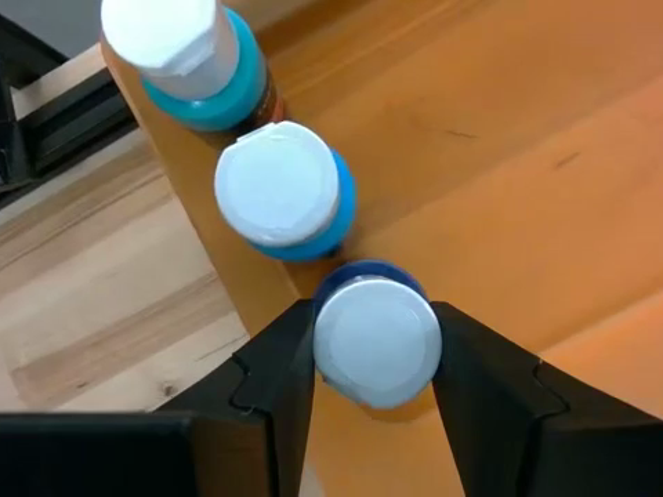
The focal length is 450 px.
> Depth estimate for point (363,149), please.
Looking through the camera, point (363,149) is about 19.1 cm away.
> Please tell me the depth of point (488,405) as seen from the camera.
In this image, the depth of point (488,405) is roughly 7.3 cm.
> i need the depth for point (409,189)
Point (409,189) sits 18.9 cm from the camera.
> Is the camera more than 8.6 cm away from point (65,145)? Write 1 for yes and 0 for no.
1
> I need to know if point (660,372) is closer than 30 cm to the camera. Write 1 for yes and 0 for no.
1
